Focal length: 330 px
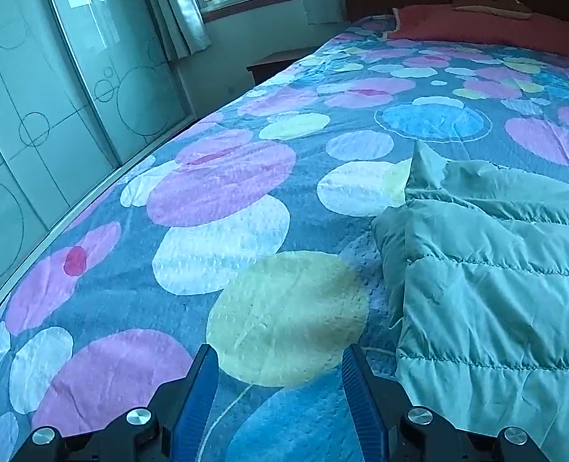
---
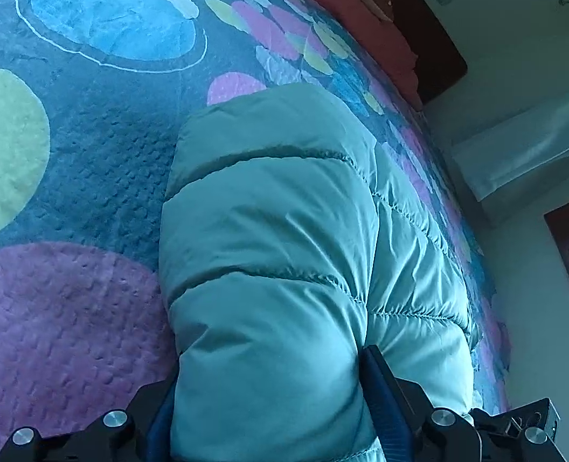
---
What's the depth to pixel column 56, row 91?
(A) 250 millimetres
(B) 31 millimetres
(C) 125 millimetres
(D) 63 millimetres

C

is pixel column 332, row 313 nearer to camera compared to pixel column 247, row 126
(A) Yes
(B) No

A

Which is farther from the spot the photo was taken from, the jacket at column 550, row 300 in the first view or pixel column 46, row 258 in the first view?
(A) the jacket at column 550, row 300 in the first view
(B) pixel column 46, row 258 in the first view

B

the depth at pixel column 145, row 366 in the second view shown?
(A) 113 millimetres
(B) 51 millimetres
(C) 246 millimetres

A

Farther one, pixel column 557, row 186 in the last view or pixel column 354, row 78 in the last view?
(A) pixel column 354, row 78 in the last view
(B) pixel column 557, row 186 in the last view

B

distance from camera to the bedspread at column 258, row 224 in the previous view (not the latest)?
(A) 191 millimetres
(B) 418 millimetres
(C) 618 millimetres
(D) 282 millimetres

D

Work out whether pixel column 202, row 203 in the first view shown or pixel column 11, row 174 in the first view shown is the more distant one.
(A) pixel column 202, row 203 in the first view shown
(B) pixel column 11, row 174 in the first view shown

B

